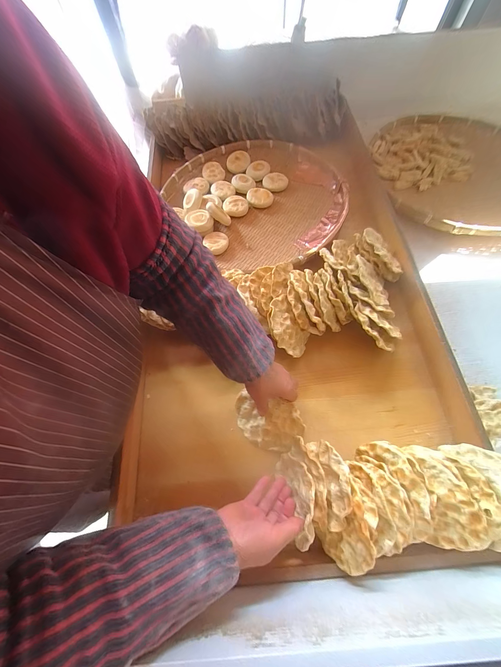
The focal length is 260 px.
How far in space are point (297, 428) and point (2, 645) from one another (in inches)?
15.36

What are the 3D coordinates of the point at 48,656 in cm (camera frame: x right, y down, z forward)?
(-15.7, 25.2, 20.0)

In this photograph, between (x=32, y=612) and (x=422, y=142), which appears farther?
(x=422, y=142)

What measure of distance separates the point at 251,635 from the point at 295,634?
0.046m

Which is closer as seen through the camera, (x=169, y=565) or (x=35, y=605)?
(x=35, y=605)

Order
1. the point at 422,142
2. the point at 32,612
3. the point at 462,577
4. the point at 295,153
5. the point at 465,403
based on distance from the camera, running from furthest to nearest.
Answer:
the point at 422,142 → the point at 295,153 → the point at 465,403 → the point at 462,577 → the point at 32,612

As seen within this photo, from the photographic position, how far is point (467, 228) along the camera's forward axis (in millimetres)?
652

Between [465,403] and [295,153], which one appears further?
[295,153]

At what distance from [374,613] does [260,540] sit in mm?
143

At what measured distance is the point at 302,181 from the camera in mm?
766

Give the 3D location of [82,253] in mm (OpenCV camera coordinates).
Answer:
(-118, -56, 181)

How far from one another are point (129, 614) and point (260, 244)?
67.9cm

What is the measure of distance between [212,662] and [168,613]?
0.202ft

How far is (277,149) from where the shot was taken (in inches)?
32.33

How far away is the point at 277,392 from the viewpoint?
0.430m

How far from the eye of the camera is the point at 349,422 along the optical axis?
50.3cm

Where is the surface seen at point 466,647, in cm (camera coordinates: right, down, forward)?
(20.4, 29.8, 24.4)

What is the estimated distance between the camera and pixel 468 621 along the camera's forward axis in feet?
0.875

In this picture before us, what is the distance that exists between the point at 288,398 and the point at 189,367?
0.225m

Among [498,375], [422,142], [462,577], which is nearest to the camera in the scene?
[462,577]

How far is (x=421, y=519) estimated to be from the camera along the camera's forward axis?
0.356 meters

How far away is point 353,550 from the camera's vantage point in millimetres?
340

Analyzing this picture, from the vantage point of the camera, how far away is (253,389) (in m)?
0.414
